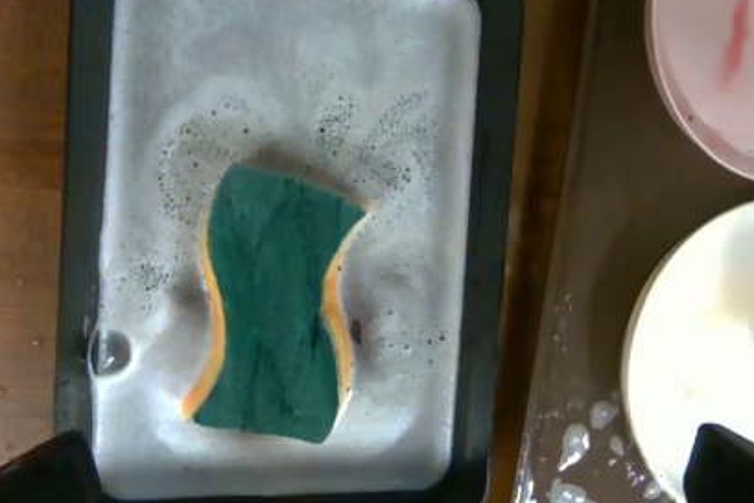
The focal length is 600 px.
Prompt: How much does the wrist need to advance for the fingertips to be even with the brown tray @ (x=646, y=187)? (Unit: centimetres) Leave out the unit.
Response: 24.4

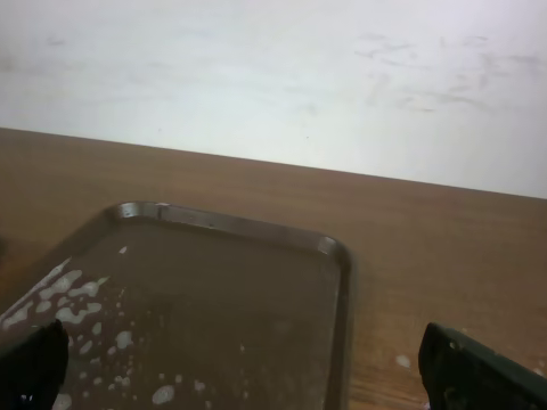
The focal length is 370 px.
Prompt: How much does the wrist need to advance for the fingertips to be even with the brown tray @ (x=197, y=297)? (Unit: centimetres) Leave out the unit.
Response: 19.7

